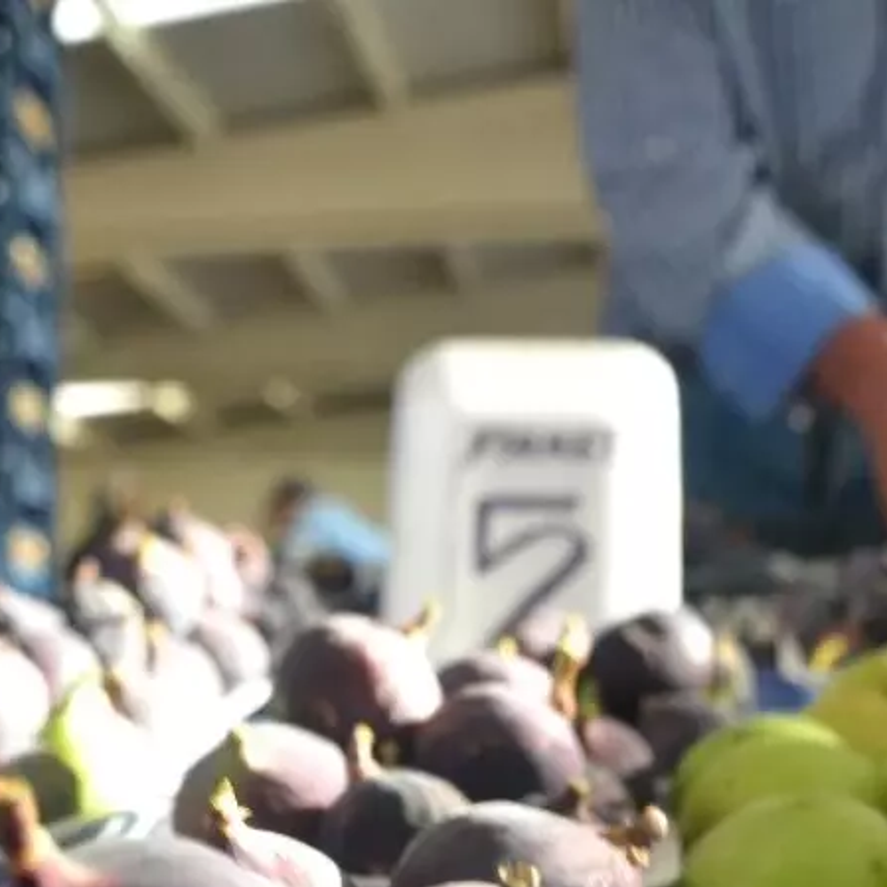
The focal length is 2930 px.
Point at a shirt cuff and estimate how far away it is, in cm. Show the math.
Position in the image: (779, 324)
Opposite edges: (720, 390), (838, 259)
Size in pixels = √((838 - 720)² + (390 - 259)²) = 176 px
Actual size ≈ 10.0 cm
Distance from the camera = focal length · actual size / size in pixels = 2930 · 10.0 / 176 = 166.5 cm
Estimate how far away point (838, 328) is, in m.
1.616
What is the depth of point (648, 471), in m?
1.451
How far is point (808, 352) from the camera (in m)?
1.642
